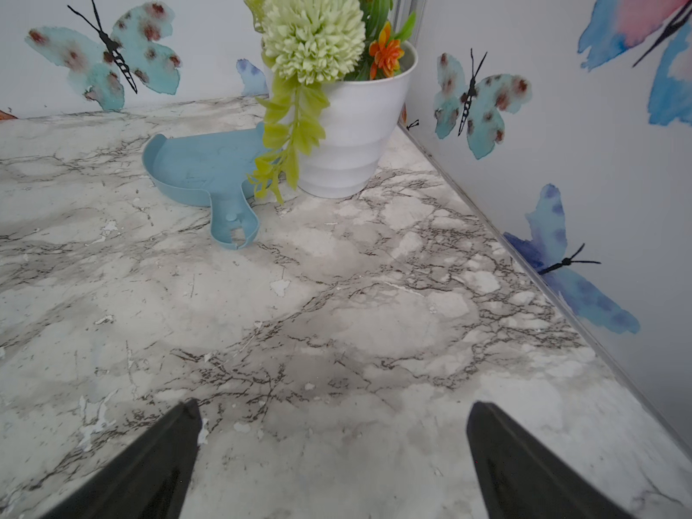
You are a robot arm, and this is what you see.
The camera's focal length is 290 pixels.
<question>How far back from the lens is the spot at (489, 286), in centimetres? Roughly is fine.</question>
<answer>Approx. 26 centimeters</answer>
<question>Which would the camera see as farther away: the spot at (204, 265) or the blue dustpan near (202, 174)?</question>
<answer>The blue dustpan near (202, 174)</answer>
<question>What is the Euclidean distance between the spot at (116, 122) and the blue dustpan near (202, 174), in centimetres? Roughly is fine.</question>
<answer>Approx. 16 centimeters</answer>
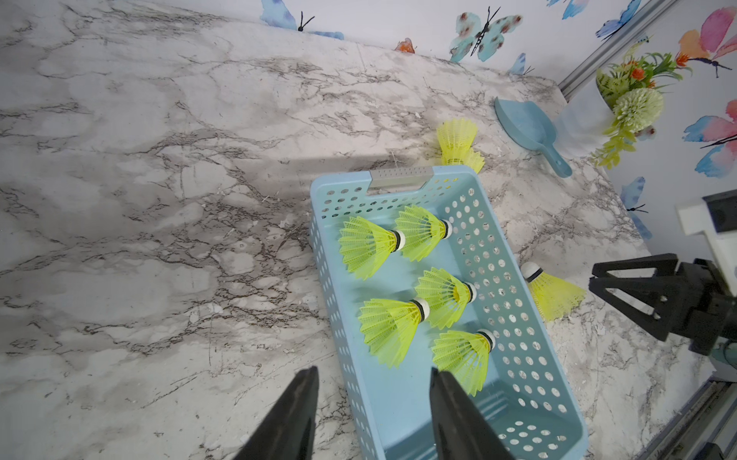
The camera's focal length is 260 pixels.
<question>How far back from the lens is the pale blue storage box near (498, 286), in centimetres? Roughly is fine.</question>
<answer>Approx. 31 centimeters</answer>
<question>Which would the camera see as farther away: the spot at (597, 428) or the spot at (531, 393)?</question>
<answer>The spot at (597, 428)</answer>
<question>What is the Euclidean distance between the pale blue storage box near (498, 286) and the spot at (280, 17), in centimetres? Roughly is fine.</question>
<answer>Approx. 47 centimeters</answer>
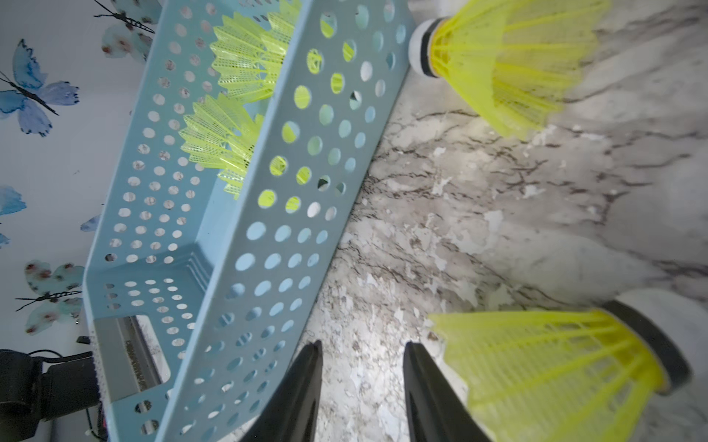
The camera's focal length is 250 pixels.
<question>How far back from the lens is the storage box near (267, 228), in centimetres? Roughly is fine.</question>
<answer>Approx. 11 centimeters</answer>
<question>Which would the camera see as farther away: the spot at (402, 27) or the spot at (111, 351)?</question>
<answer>The spot at (111, 351)</answer>
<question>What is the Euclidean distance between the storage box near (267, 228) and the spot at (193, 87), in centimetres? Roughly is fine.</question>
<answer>Approx. 20 centimeters</answer>
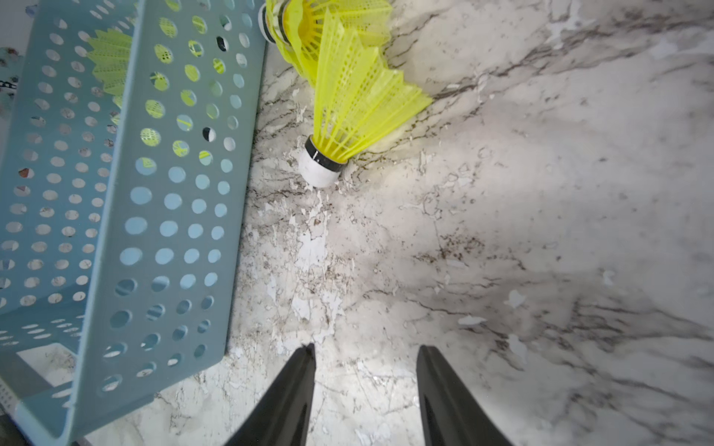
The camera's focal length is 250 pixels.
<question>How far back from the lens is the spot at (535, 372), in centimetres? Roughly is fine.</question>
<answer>Approx. 11 centimeters</answer>
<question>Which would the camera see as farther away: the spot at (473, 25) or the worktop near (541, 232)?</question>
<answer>The spot at (473, 25)</answer>
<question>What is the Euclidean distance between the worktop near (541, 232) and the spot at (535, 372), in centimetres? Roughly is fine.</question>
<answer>Approx. 6 centimeters</answer>
